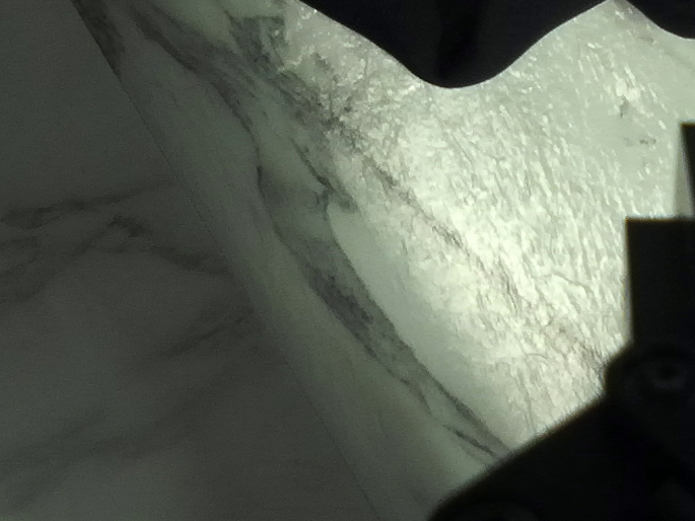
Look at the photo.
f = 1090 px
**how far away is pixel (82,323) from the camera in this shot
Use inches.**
15.9 inches

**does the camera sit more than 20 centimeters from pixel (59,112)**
yes

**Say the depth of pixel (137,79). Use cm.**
36.8 centimeters

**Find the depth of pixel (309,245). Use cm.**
37.5 centimeters

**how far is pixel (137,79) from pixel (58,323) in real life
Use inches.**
3.7 inches

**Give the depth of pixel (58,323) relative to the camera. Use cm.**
40.7 centimeters

